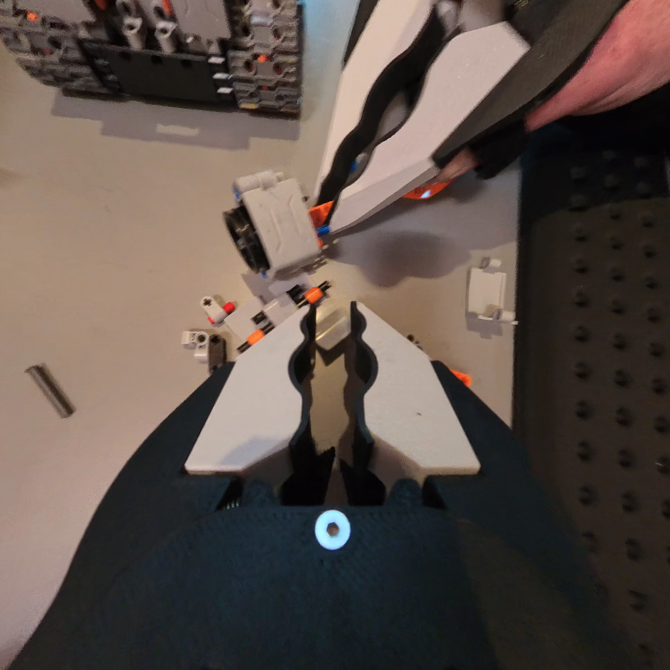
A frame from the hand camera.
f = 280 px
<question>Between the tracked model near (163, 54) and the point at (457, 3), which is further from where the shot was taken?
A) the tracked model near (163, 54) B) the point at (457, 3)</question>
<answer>A) the tracked model near (163, 54)</answer>
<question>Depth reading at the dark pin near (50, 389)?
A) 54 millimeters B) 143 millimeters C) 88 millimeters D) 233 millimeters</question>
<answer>B) 143 millimeters</answer>
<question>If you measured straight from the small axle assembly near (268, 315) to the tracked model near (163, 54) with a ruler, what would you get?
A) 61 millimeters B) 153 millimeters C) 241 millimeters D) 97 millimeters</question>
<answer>B) 153 millimeters</answer>
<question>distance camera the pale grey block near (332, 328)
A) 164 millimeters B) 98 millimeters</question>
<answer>A) 164 millimeters</answer>
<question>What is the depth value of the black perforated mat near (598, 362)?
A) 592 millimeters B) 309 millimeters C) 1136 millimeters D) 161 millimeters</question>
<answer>D) 161 millimeters</answer>
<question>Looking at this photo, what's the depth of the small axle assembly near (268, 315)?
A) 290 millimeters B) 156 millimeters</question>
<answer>B) 156 millimeters</answer>
